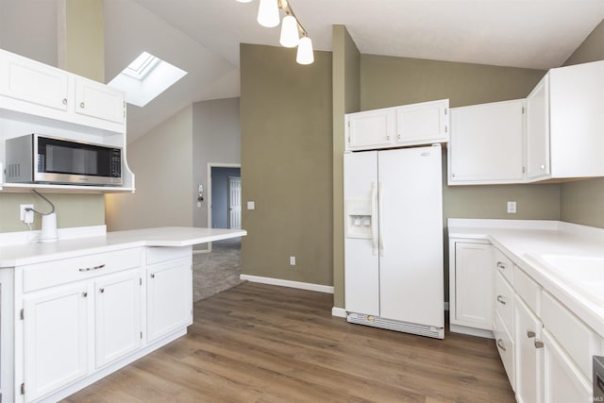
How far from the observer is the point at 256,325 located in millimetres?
2928

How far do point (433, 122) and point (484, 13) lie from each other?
2.75 ft

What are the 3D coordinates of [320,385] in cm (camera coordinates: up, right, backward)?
(-120, 12, -198)

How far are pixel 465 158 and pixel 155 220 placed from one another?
6230mm

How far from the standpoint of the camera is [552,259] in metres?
1.54

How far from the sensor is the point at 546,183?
2771 mm

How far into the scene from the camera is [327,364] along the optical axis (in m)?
2.22

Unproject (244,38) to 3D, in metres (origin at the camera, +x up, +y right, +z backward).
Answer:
(2.29, -0.80, -4.26)

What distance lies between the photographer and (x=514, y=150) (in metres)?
2.64

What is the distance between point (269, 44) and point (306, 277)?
331 centimetres

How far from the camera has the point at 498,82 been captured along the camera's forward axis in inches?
118

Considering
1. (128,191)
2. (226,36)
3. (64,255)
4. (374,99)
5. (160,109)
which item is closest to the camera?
(64,255)

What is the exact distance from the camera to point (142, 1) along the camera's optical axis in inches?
137

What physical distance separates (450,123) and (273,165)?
238 centimetres

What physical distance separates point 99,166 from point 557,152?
3.23m

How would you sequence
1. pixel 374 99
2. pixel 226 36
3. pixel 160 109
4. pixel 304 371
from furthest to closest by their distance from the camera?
pixel 160 109 → pixel 226 36 → pixel 374 99 → pixel 304 371

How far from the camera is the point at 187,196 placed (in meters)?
6.52

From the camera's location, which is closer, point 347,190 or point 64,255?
point 64,255

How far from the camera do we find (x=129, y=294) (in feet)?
7.18

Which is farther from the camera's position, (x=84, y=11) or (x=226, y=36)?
(x=226, y=36)

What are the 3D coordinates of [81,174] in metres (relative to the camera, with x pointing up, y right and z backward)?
(0.20, -1.59, -2.19)

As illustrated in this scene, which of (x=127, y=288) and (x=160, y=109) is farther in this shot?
(x=160, y=109)

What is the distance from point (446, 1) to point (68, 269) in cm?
313
